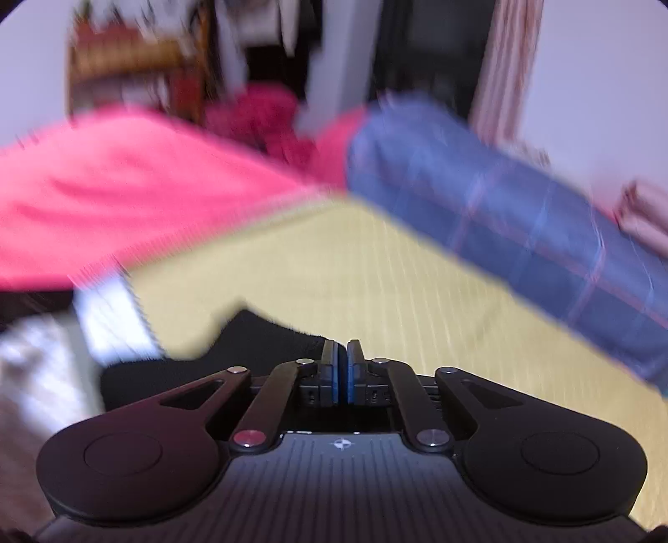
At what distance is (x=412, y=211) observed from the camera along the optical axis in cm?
74.6

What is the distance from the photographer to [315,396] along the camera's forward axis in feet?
0.301

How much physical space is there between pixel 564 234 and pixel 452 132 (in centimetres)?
52.2

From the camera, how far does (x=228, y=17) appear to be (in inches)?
50.61

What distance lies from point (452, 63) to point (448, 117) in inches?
23.33

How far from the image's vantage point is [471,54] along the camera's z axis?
1.227 meters

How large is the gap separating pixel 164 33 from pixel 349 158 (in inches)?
49.06

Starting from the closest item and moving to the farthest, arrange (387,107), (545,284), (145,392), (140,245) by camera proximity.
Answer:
(145,392) < (140,245) < (545,284) < (387,107)

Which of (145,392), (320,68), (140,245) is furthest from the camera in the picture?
(320,68)

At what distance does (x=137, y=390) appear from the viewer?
0.151 metres

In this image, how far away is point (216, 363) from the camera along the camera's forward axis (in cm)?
17.3

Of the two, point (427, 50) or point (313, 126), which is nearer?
point (427, 50)

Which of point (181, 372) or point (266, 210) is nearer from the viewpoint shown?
point (181, 372)

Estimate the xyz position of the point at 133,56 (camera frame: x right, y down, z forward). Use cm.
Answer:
(-95.5, -98.5, 93.0)

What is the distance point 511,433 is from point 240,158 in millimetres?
423

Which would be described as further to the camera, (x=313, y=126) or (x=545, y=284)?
(x=313, y=126)

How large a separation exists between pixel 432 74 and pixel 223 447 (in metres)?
1.793

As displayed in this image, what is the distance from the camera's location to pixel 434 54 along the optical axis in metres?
1.324

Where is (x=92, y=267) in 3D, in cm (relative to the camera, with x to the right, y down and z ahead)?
(-21.5, -0.3, 20.7)

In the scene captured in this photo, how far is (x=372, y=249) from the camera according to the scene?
0.964 feet

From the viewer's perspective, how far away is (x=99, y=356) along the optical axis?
0.169m

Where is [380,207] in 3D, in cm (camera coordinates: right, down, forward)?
(10.2, -16.5, 80.3)

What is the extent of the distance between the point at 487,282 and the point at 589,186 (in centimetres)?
110.6
